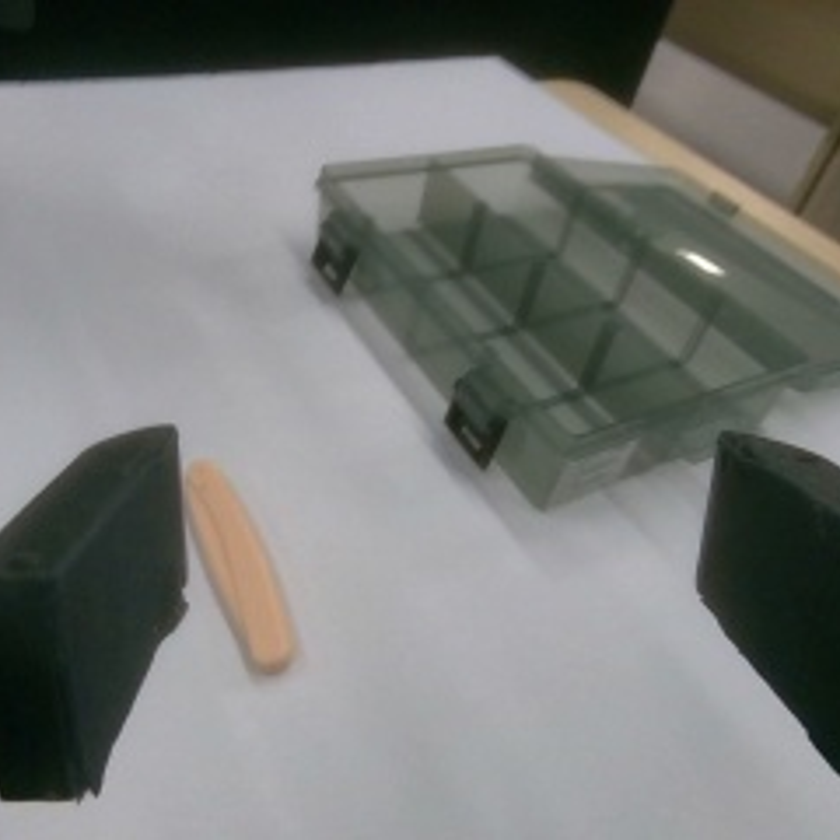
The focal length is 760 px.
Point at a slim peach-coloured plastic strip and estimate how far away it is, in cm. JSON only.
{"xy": [232, 551], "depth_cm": 24.1}
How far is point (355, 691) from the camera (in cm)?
22.1
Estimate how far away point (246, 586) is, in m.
0.23
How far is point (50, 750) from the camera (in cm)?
6.7
